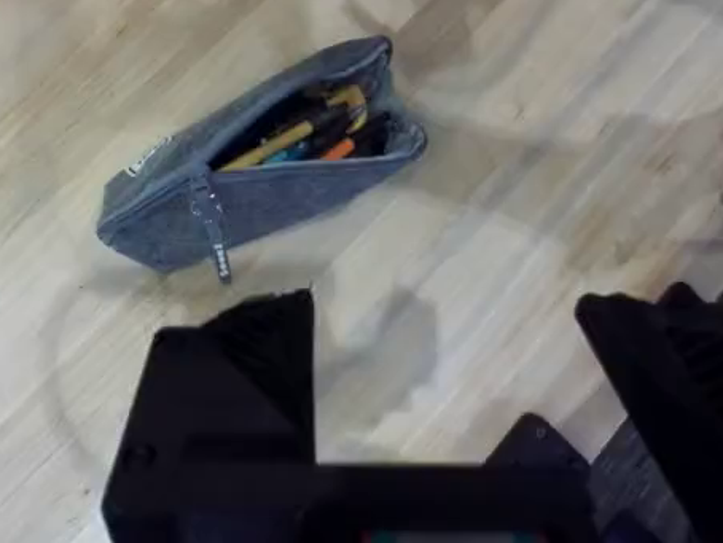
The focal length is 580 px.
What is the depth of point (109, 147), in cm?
43.0
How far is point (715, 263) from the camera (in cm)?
50.7
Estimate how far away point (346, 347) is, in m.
0.448
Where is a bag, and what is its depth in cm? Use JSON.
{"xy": [183, 210], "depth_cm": 36.4}
